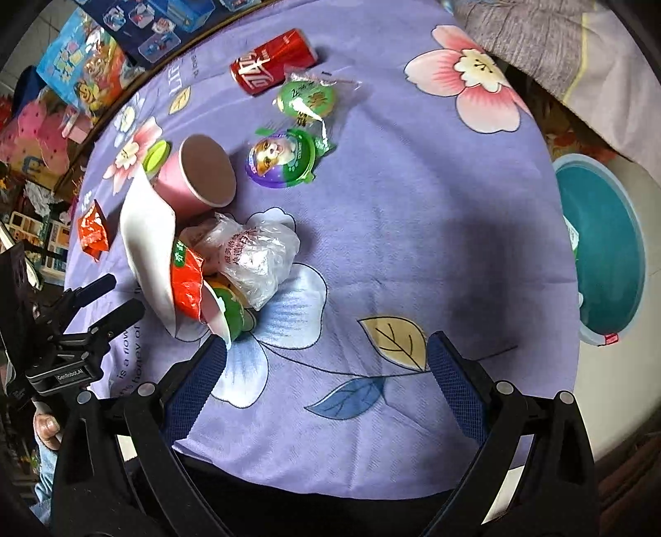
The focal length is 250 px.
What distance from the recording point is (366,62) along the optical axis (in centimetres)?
21.0

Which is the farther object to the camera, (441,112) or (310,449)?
(441,112)

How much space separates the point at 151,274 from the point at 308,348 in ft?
0.49

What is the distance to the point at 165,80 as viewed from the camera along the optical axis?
329 millimetres

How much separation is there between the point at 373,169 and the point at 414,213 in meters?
0.05

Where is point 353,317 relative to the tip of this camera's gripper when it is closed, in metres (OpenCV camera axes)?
(0.016, -0.002, 0.036)

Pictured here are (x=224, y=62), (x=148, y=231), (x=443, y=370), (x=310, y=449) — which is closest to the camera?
(x=443, y=370)

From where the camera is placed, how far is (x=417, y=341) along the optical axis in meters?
0.15

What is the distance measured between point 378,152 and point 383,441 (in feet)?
0.70

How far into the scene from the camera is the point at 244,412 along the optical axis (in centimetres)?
17.1

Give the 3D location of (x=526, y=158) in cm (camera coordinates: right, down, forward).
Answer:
(15.7, -8.4, 14.0)

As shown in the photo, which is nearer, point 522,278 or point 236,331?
point 522,278

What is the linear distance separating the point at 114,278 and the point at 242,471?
237 millimetres

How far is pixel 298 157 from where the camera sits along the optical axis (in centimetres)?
18.6

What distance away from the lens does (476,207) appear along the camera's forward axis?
0.15 m

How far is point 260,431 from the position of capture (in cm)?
16.3

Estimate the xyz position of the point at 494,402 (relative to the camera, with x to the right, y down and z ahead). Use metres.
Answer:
(0.055, 0.044, 0.060)

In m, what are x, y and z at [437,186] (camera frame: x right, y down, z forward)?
(0.080, -0.057, 0.164)

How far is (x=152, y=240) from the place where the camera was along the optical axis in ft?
0.56

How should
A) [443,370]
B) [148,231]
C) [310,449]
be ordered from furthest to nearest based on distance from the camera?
[148,231] > [310,449] > [443,370]

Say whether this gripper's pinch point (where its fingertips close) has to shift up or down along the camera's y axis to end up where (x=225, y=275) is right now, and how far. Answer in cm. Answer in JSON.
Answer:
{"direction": "up", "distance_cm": 3.0}

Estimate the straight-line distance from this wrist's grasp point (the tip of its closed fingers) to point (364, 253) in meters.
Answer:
0.07

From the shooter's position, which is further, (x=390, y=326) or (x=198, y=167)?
(x=198, y=167)

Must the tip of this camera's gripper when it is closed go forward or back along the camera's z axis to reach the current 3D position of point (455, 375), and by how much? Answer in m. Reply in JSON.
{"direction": "back", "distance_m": 0.049}

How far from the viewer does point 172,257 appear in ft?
0.53

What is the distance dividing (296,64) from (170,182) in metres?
0.19

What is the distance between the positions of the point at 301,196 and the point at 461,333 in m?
0.16
